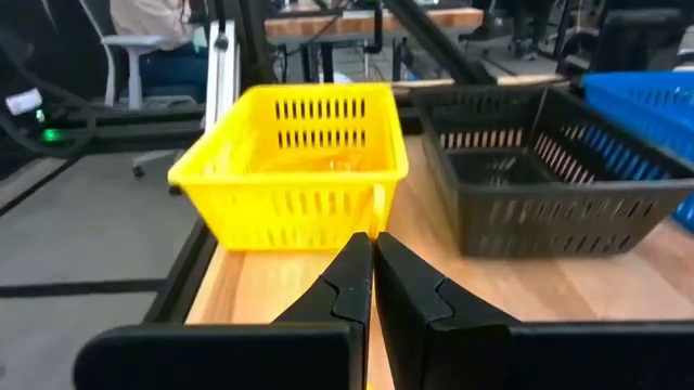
[request] Measure the width of the yellow basket from the image. In centimeters, please. No need to be exact. Answer in JSON.
[reply] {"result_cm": 11}
[request] Depth of the yellow basket from the viewer, in centimeters? No need to be exact. Answer in JSON.
[reply] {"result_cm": 16}
